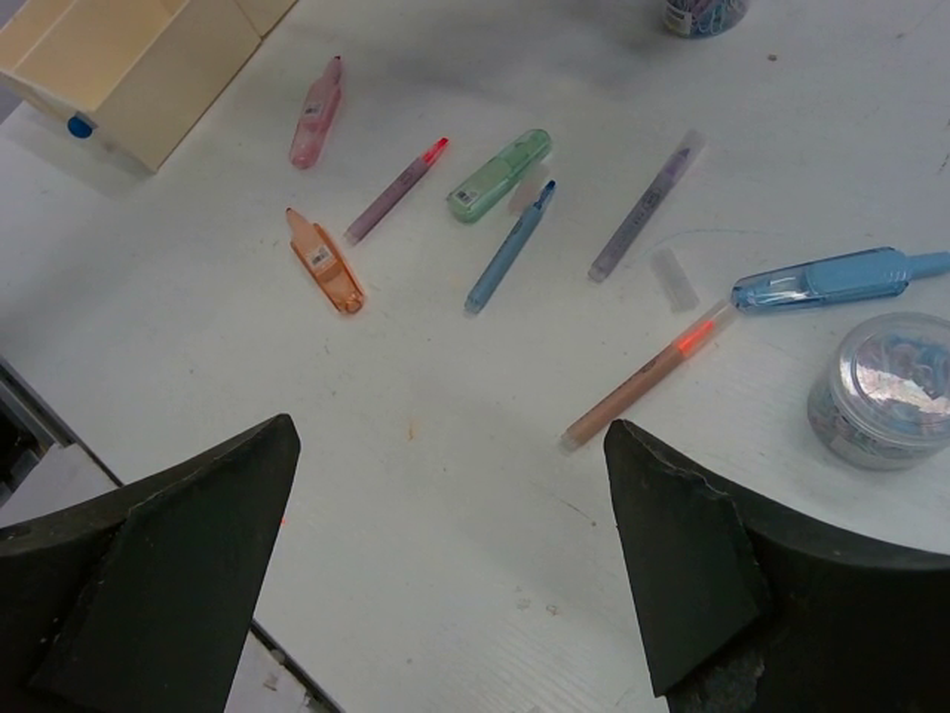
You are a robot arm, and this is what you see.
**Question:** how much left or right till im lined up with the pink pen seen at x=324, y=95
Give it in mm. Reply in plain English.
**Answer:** The lateral move that lines the hand up with the pink pen seen at x=324, y=95 is 123 millimeters to the left.

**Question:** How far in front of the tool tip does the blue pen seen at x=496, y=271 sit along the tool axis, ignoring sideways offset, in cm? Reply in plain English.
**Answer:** Ignoring sideways offset, the blue pen seen at x=496, y=271 is ahead of the fingertips along the gripper's axis by 20 centimeters.

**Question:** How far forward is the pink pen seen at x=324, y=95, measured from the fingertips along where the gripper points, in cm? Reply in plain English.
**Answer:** Along where the gripper points, the separation between its tips and the pink pen seen at x=324, y=95 is 40 centimeters.

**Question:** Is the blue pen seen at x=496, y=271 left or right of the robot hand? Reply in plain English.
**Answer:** For alignment with the blue pen seen at x=496, y=271, the direction of travel is right.

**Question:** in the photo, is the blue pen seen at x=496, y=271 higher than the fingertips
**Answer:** Yes.

